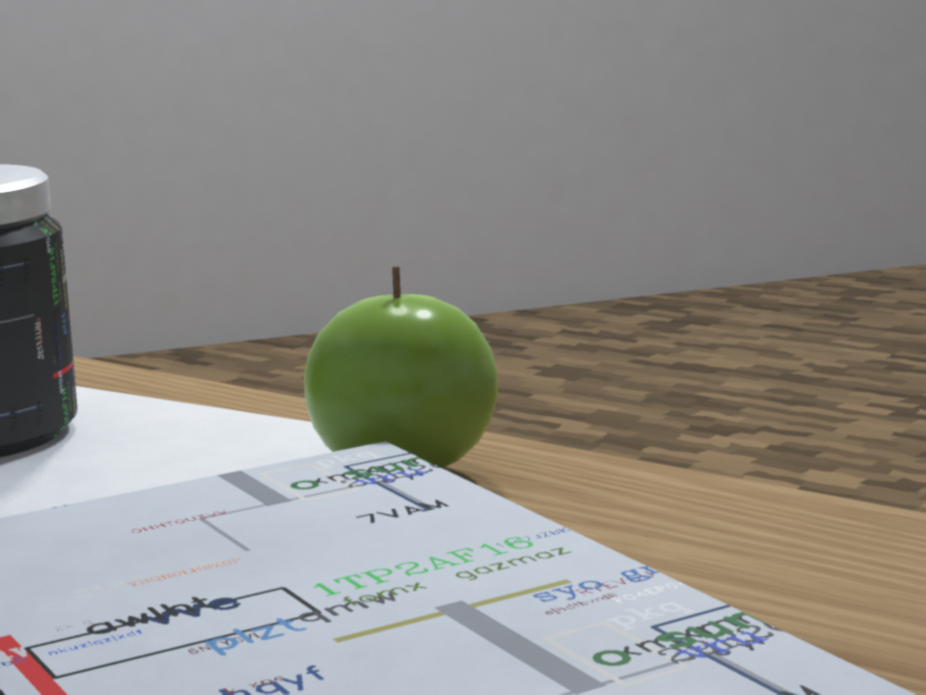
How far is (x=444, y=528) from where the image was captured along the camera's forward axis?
18.77 inches

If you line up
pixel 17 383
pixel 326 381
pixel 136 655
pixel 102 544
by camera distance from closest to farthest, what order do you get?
1. pixel 136 655
2. pixel 102 544
3. pixel 326 381
4. pixel 17 383

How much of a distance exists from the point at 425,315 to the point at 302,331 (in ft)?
9.80

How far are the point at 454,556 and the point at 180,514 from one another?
85 millimetres

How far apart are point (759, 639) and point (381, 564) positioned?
10.2 cm

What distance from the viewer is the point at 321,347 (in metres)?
0.58

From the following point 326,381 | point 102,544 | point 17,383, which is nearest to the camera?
point 102,544

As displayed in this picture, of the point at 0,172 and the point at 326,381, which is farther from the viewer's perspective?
the point at 0,172

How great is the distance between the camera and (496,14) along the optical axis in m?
3.55

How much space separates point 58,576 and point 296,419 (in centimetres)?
23.4

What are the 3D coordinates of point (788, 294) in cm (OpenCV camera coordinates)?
(67.6, -10.9, 375.2)

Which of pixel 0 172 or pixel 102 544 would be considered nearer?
pixel 102 544

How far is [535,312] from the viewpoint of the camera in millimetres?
3673

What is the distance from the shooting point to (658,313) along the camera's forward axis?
3.62 metres

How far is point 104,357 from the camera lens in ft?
11.21

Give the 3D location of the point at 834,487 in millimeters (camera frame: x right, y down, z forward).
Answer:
(516, 195, 2510)

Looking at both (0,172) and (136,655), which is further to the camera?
(0,172)

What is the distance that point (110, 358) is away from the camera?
3.41 m

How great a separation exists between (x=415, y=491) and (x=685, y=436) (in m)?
2.30

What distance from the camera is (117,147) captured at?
3.35 meters

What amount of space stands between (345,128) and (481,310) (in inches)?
18.54

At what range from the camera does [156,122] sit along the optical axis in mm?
3367

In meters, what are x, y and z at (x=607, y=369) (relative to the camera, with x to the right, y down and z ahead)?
(0.255, 0.038, 3.200)
